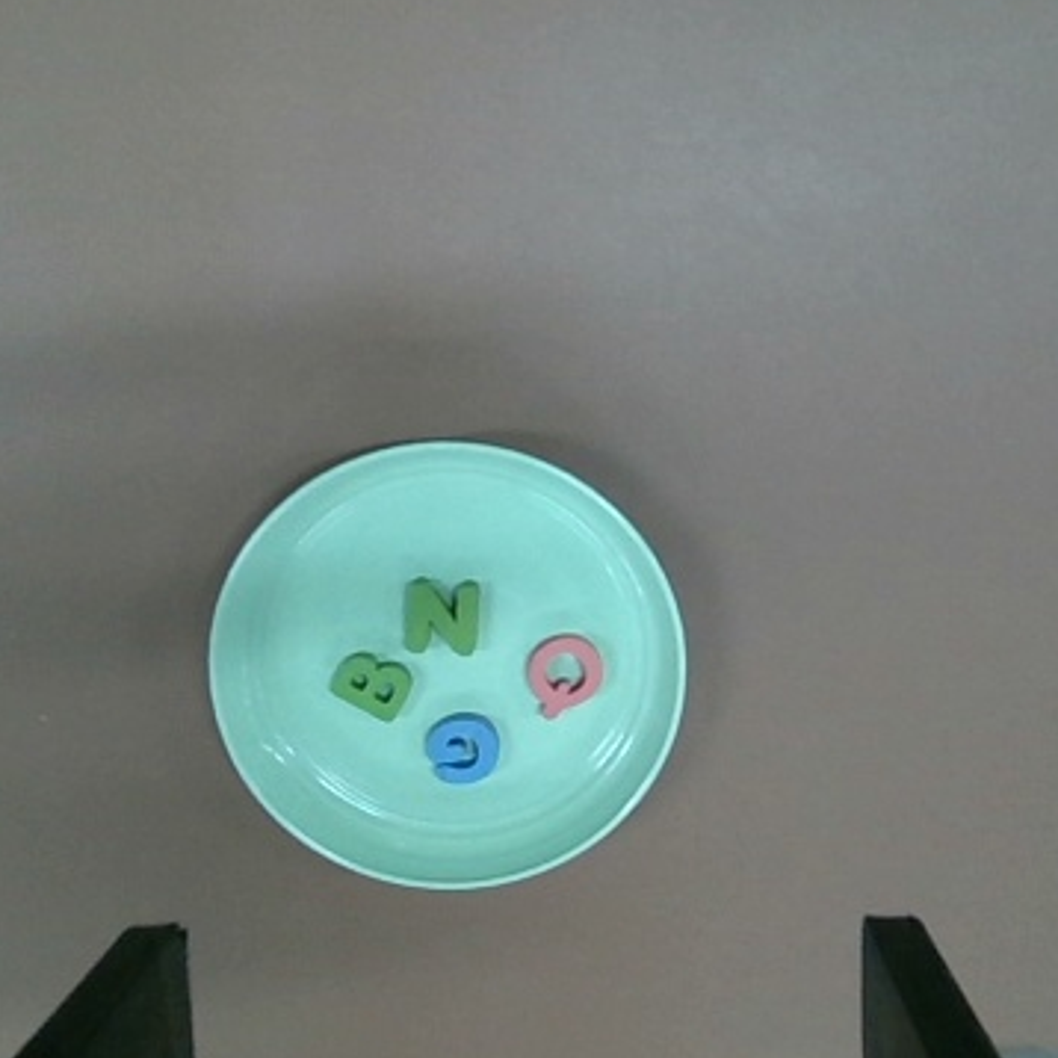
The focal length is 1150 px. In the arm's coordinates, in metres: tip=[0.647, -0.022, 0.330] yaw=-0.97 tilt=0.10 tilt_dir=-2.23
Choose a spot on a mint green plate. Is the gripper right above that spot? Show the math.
Mint green plate: pixel (453, 512)
Spot straight below the gripper: (542, 501)
Gap right in the picture ≈ -0.038 m
Gap up in the picture ≈ -0.004 m
Picture right, in the arm's axes = (cos(yaw), sin(yaw)) = (cos(-0.97), sin(-0.97)) = (0.565, -0.825)
Picture up, in the arm's axes = (-sin(yaw), cos(yaw)) = (0.825, 0.565)
Move = gap right × picture right + gap up × picture up = -0.038 × (0.565, -0.825) + (-0.004) × (0.825, 0.565) = (-0.025, 0.029) m
New position = tip + move = (0.647, -0.022) + (-0.025, 0.029) = (0.622, 0.007) m
Distance to move = √((-0.025)² + 0.029²) = 0.038 m
Lined up (within 0.02 m)? 0.038 ≥ 0.02, so no
